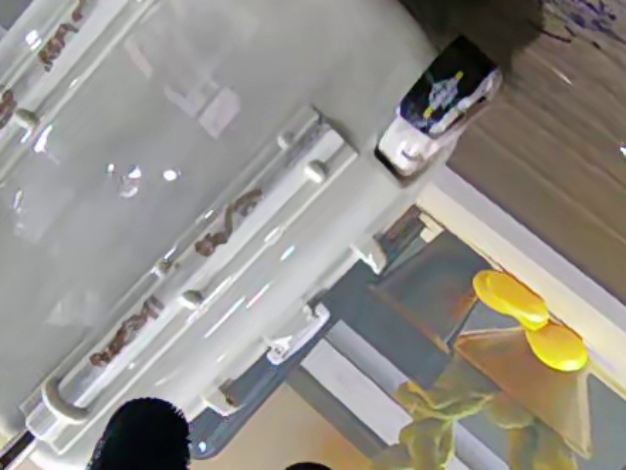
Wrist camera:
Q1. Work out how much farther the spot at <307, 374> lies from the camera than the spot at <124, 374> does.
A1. The spot at <307, 374> is 26.5 centimeters farther back.

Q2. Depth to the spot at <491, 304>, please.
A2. 57.8 centimeters or so.

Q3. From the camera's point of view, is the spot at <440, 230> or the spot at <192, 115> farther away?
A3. The spot at <440, 230> sits farther back.

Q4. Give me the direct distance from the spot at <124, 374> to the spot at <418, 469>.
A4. Estimated: 30.4 centimeters.

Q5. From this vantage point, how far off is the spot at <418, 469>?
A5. Somewhere near 55.5 centimeters.

